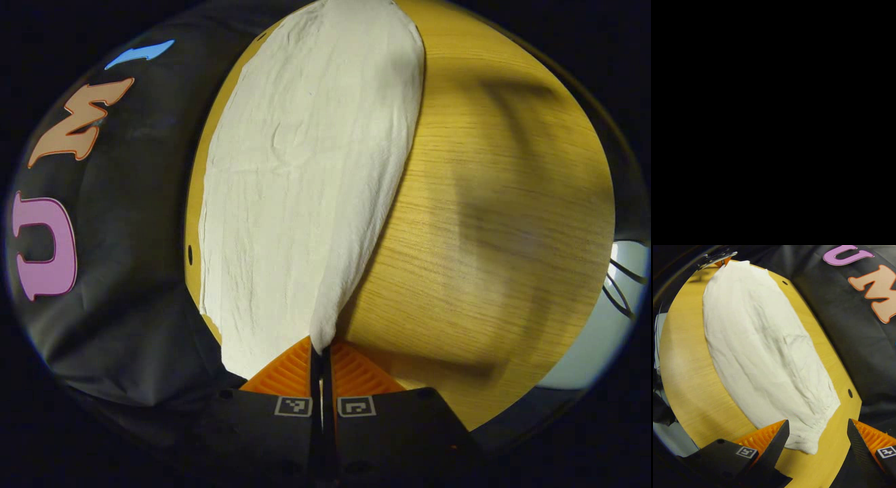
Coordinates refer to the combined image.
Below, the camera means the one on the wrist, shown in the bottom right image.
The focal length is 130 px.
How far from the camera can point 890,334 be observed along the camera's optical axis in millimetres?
362

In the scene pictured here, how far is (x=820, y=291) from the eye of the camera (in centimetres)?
51.4

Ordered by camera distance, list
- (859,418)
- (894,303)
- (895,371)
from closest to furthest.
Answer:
1. (894,303)
2. (895,371)
3. (859,418)

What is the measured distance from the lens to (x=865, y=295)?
361 mm

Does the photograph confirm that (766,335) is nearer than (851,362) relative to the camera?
Yes

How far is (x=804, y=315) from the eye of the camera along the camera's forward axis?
0.525 meters

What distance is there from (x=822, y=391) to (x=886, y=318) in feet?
1.642

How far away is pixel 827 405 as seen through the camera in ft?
1.072

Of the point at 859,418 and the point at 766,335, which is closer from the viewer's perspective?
the point at 766,335

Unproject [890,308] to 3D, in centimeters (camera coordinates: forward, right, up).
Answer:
(30.3, 49.1, 32.9)

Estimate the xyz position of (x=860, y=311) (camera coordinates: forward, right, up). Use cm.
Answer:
(42.3, 38.0, 31.2)

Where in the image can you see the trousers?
(764, 354)

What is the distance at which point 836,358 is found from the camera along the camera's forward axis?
0.578 metres

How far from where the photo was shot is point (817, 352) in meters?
0.463

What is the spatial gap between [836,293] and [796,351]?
1.484 feet

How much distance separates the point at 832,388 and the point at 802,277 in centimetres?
75.0

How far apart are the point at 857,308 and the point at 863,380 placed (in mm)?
453

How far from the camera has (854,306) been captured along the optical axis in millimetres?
428
